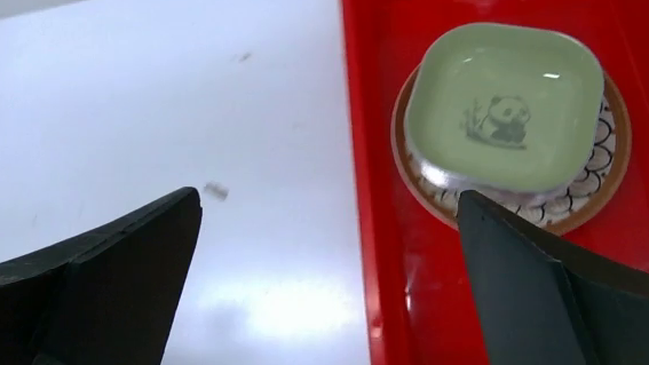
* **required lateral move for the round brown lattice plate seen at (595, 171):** right
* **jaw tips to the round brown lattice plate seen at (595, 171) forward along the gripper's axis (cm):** 14.9
